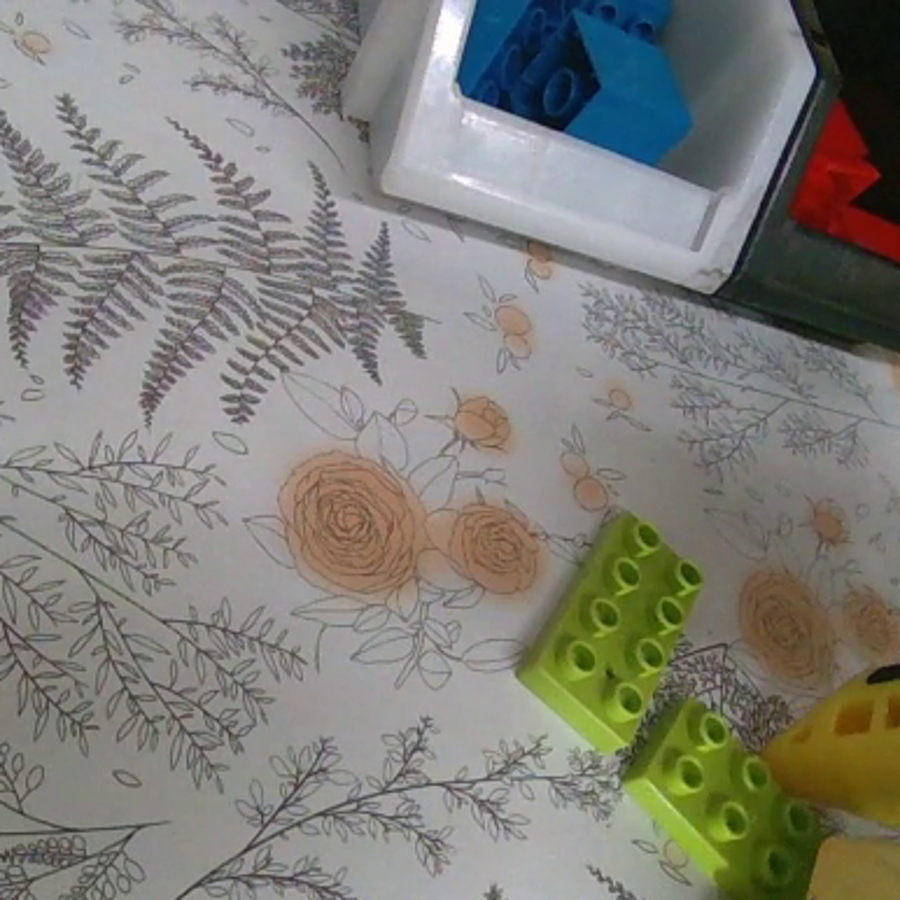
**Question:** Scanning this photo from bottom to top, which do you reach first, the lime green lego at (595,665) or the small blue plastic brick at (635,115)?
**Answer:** the lime green lego

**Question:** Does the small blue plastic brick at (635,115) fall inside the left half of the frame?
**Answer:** no

